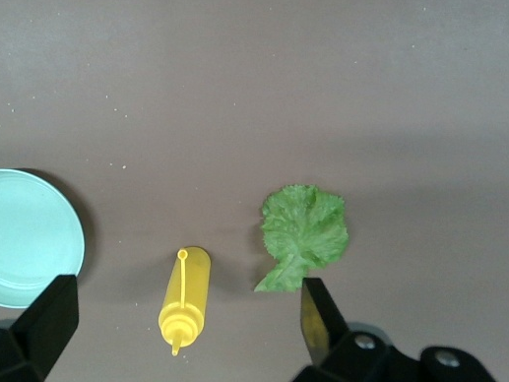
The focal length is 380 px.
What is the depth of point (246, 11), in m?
0.47
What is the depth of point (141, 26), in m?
0.48
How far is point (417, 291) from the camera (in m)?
0.53
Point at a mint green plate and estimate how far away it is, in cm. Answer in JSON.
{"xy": [11, 234], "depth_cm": 52.7}
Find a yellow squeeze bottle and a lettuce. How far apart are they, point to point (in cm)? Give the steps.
Yellow squeeze bottle: pixel (181, 317), depth ≈ 38.2 cm
Lettuce: pixel (306, 236), depth ≈ 50.5 cm
Offset in the image plane ≈ 16.3 cm
Depth offset = 50.5 - 38.2 = 12.3 cm
Distance = √(offset in the image plane² + depth offset²) = √(16.3² + 12.3²) = 20.4 cm
